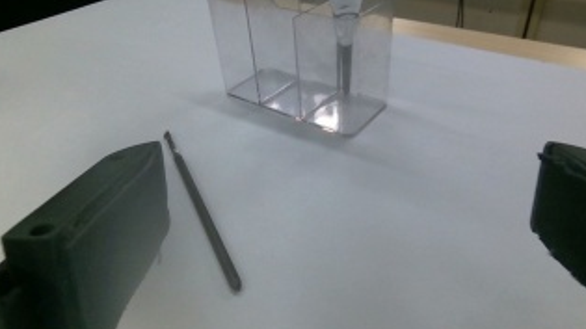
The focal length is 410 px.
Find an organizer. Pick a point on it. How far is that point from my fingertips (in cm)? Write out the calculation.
Where the fingertips would meet: at (345, 154), depth ~ 11.2 cm
Organizer: at (272, 15), depth ~ 26.4 cm
Ahead = object depth - fingertip depth = 26.4 - 11.2 = 15.2 cm
Right of the fingertips ~ -3.6 cm
Down from the fingertips ~ -8.2 cm
Straight-line distance = sqrt(ahead**2 + right**2 + down**2) = sqrt(15.2**2 + (-3.6)**2 + (-8.2)**2) = 17.6 cm
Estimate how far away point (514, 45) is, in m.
0.448
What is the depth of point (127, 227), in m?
0.073
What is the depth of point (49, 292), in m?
0.058
